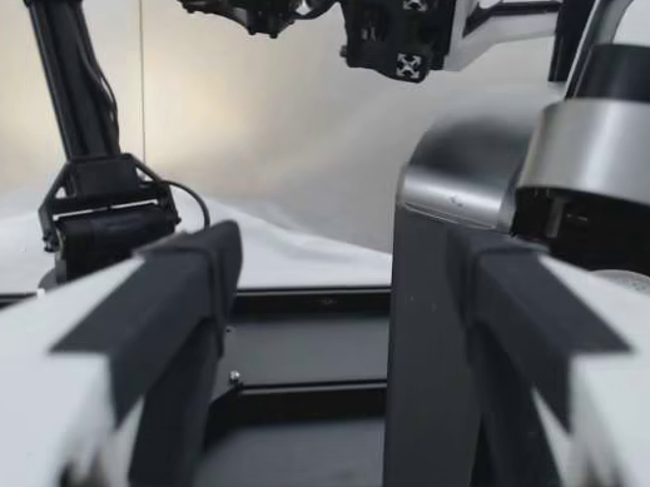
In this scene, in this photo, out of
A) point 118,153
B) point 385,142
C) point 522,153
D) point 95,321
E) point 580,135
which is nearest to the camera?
point 95,321

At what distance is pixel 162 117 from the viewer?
3.211ft

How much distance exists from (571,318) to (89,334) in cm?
4.6

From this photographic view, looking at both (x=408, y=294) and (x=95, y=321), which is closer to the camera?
(x=95, y=321)

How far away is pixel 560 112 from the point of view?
0.895 ft

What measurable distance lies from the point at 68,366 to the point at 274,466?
56.2 centimetres

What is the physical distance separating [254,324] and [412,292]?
1.327ft

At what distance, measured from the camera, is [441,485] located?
0.429 metres

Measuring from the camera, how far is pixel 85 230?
57.1cm

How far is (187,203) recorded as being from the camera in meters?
1.016

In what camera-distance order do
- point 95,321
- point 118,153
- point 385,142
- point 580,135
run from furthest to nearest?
point 385,142, point 118,153, point 580,135, point 95,321

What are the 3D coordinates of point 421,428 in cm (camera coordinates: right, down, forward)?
(5.1, 9.8, 42.0)

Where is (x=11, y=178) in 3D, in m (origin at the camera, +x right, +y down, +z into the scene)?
(-0.371, -0.077, 0.954)

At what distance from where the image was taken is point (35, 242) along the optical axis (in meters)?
0.886

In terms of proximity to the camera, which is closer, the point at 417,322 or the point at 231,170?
the point at 417,322

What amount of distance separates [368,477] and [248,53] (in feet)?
1.716

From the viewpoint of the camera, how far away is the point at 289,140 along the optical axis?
0.958 meters

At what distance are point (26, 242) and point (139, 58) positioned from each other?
25.3 centimetres

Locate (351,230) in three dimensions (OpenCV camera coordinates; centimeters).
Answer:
(3.3, -1.6, 98.9)

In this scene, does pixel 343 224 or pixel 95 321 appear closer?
pixel 95 321

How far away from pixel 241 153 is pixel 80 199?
1.345 feet

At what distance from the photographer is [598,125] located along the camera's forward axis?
259mm

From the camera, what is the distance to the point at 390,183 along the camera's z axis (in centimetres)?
95.5
